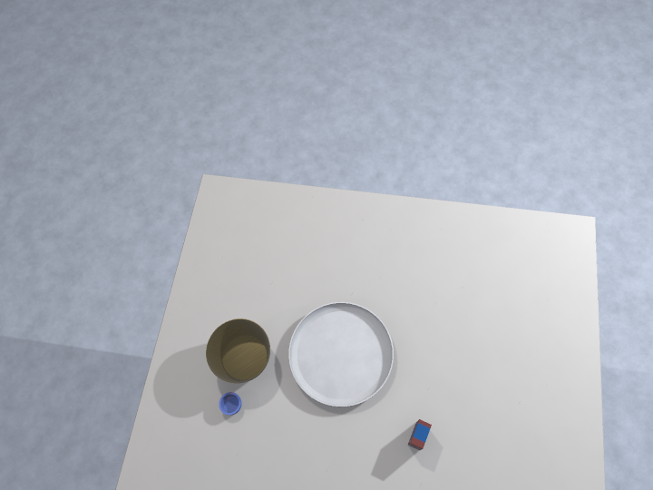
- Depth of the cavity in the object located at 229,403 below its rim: 0.017 meters
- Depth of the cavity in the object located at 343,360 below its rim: 0.016 meters
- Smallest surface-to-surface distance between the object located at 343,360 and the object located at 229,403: 0.111 meters
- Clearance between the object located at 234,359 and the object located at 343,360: 0.039 meters
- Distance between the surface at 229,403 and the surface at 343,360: 0.239 meters
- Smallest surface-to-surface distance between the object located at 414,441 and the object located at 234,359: 0.298 meters
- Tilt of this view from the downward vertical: 23°
